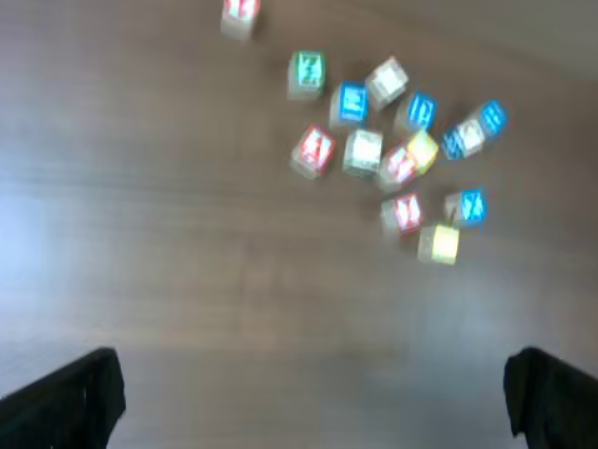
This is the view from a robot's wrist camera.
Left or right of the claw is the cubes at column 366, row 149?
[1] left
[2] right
2
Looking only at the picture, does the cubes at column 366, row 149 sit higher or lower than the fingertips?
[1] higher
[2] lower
1
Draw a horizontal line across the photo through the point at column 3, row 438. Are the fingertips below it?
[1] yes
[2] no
2
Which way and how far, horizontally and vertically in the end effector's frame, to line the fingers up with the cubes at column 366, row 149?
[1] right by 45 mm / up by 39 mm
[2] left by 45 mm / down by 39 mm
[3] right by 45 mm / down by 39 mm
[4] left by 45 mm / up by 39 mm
3
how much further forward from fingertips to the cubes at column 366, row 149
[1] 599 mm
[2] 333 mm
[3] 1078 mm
2
